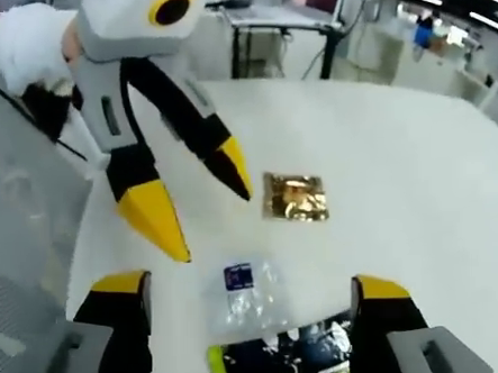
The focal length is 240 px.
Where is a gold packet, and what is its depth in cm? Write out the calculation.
Location: (293, 196)
Edges: (264, 195), (325, 200)
Size in pixels = √((325 − 264)² + (200 − 195)²) = 61 px
Actual size ≈ 6.6 cm
Depth = focal length × actual size / size in pixels = 240 × 6.6 / 61 = 26.0 cm
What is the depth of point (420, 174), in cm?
28.0
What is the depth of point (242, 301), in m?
0.16
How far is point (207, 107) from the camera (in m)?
0.17
